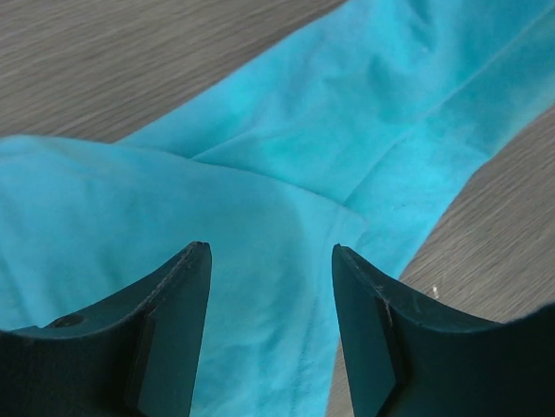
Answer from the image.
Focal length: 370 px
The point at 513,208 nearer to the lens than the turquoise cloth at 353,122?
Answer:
No.
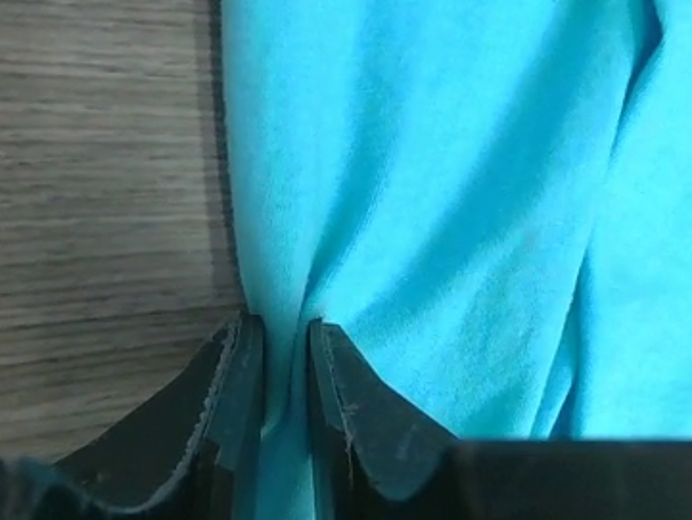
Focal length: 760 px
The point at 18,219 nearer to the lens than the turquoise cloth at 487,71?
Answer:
Yes.
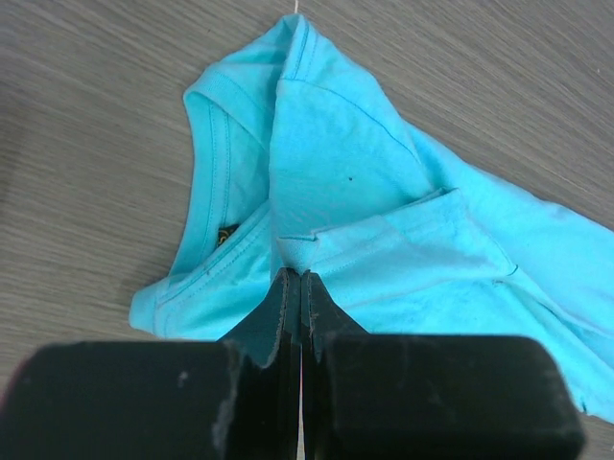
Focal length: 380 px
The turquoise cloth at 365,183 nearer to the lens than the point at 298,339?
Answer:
No.
